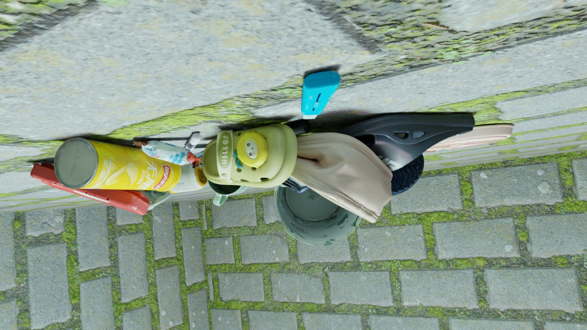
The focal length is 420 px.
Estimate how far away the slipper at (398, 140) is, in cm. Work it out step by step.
Edges: (346, 134), (471, 114)
Physical size across the view ≈ 20.8 cm
Size in pixels = √((471 − 346)² + (134 − 114)²) = 127 px
Depth = focal length × physical size ÷ size in pixels = 420 × 20.8 ÷ 127 = 68.8 cm
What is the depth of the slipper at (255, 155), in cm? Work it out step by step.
Edges: (202, 155), (297, 155)
Physical size across the view ≈ 13.8 cm
Size in pixels = 297 − 202 = 95 px
Depth = focal length × physical size ÷ size in pixels = 420 × 13.8 ÷ 95 = 61.0 cm
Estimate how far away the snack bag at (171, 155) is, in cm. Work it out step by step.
Edges: (134, 143), (201, 161)
Physical size across the view ≈ 10.6 cm
Size in pixels = √((201 − 134)² + (161 − 143)²) = 69 px
Depth = focal length × physical size ÷ size in pixels = 420 × 10.6 ÷ 69 = 64.5 cm
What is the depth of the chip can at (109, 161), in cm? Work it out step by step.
Edges: (54, 161), (181, 169)
Physical size across the view ≈ 19.8 cm
Size in pixels = √((181 − 54)² + (169 − 161)²) = 127 px
Depth = focal length × physical size ÷ size in pixels = 420 × 19.8 ÷ 127 = 65.5 cm
